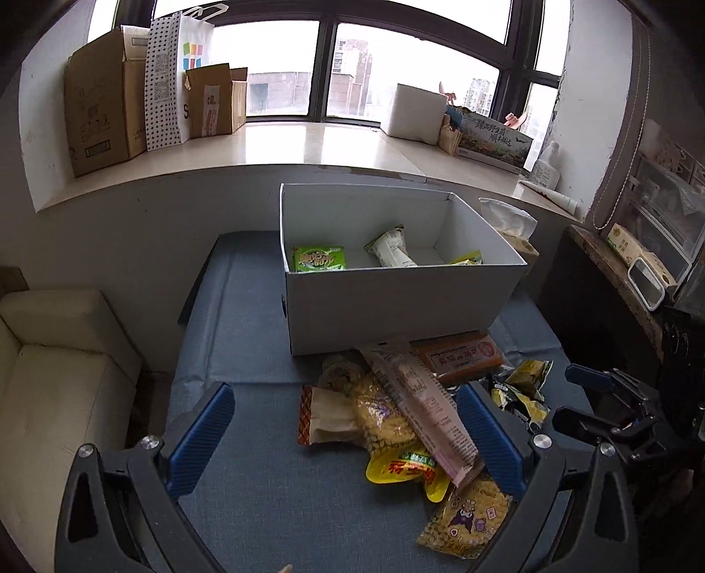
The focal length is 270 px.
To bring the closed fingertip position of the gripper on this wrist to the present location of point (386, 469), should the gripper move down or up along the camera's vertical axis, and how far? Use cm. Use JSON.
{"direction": "down", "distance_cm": 11.1}

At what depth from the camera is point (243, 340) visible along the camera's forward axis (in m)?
0.306

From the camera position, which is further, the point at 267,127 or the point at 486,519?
the point at 267,127

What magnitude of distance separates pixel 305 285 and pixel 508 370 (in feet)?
0.961

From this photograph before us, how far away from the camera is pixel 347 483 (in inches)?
8.28

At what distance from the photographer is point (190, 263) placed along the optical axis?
19.46 inches

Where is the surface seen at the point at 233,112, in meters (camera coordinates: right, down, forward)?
(-0.307, -0.517, 0.541)

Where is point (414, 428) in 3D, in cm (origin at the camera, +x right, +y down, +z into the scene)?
(6.1, 11.2, 22.4)

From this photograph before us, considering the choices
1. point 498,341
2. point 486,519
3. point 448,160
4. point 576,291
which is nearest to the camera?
point 486,519

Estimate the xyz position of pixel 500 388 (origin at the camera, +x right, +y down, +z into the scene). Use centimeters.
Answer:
(17.2, 9.3, 26.2)

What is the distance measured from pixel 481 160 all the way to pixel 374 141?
1.216 ft

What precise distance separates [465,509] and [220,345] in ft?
1.041

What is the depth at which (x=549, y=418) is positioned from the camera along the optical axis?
26.7 centimetres

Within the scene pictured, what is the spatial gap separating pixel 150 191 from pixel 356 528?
0.577 m

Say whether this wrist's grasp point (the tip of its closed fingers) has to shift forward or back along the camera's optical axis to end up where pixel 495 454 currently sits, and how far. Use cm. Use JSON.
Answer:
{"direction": "back", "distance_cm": 5.9}

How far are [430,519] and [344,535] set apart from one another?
81mm

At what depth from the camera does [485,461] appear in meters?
0.078

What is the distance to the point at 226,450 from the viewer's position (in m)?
0.213

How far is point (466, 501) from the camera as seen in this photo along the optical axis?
187mm

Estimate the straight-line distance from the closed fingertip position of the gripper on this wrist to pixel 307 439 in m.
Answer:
0.135

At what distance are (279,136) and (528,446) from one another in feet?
2.333

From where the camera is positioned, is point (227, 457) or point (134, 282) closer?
point (227, 457)

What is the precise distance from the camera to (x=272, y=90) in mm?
690

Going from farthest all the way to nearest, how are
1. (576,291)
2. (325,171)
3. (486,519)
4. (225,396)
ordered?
(576,291) > (325,171) > (486,519) > (225,396)

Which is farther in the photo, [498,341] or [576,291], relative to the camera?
[576,291]

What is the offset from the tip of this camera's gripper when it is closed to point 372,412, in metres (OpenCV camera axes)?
(0.022, 0.061, 0.098)

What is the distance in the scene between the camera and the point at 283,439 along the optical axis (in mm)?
233
